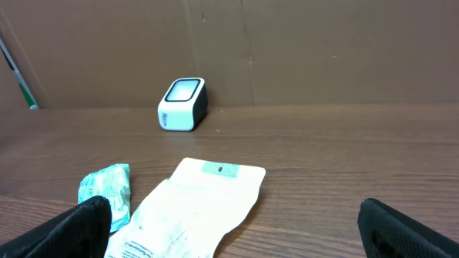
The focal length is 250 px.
Suppose the picture is reflected across a vertical line. Would the teal packet at (106,183) then sit to the left or right of the white pouch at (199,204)?

right

A list of the two items meant to run from left to right was accidentally written right to left. Which item heads that mistaken list, the white pouch or the teal packet at (106,183)?

the white pouch

